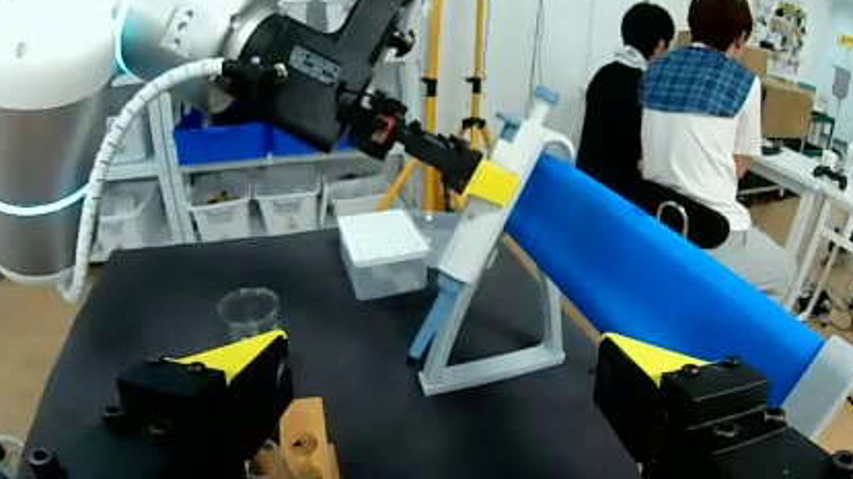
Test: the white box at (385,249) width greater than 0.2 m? nope
